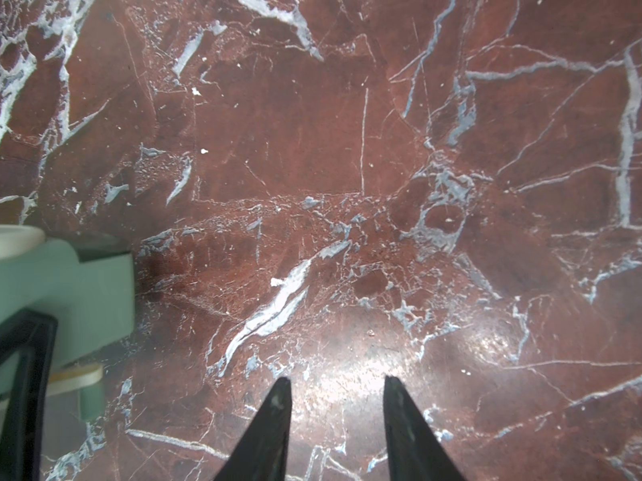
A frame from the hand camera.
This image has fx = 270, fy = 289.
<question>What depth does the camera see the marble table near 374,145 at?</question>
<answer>16.3 centimeters</answer>
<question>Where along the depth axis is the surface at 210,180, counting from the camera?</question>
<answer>19.6 centimeters</answer>
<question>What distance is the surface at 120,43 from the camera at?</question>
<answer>21.5 centimeters</answer>
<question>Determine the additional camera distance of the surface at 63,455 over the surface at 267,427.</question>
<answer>17.0 centimeters</answer>
